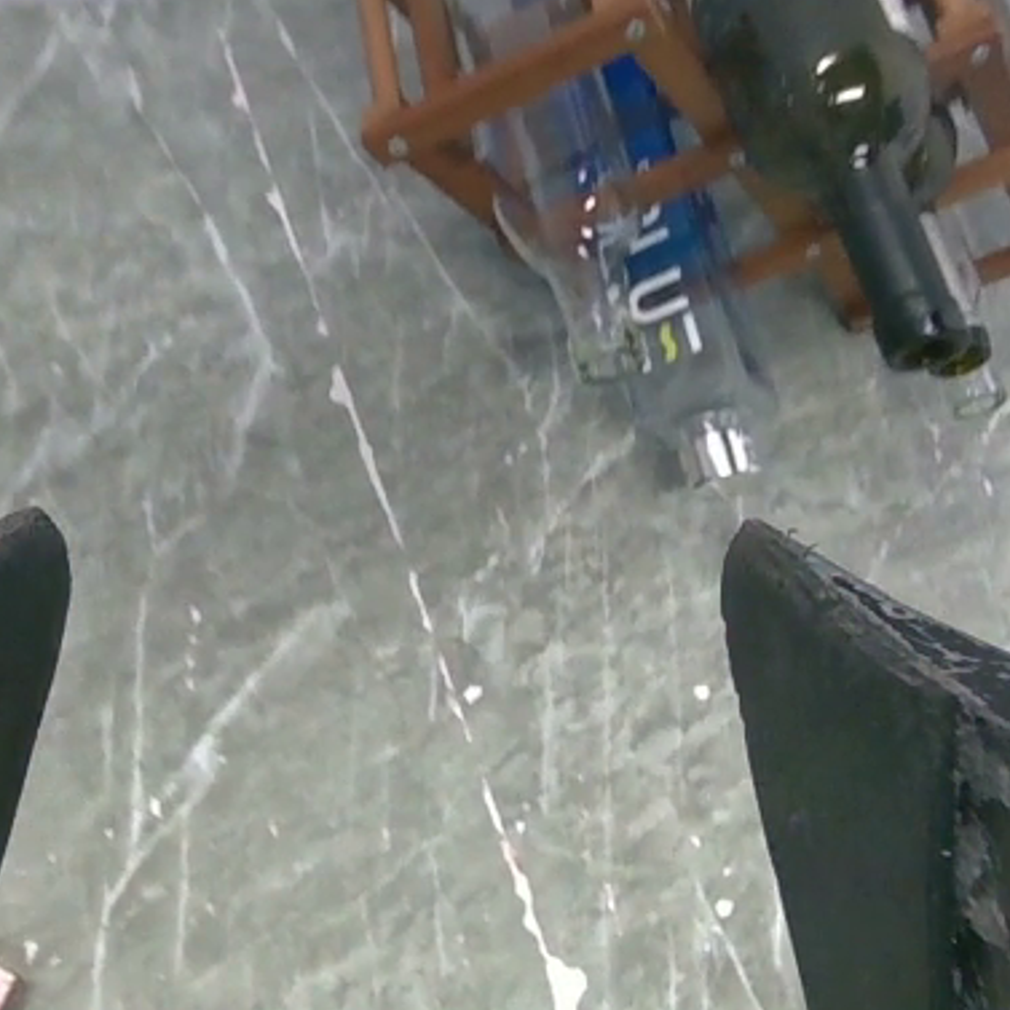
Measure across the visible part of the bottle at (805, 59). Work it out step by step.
Actual span ≈ 6.5 cm
Edge pixels: (723, 98), (888, 21)
Span in the image = √((888 − 723)² + (98 − 21)²) = 182 px
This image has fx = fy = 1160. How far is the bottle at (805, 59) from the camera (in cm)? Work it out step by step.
Depth = focal length × actual span / span in the image = 1160 × 6.5 / 182 = 41.4 cm
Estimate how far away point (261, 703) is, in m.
0.500
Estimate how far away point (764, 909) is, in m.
0.505
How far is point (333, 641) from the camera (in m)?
0.521
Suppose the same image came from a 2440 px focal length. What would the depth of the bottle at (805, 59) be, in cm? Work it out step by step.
Depth = focal length × actual span / span in the image = 2440 × 6.5 / 182 = 87.1 cm
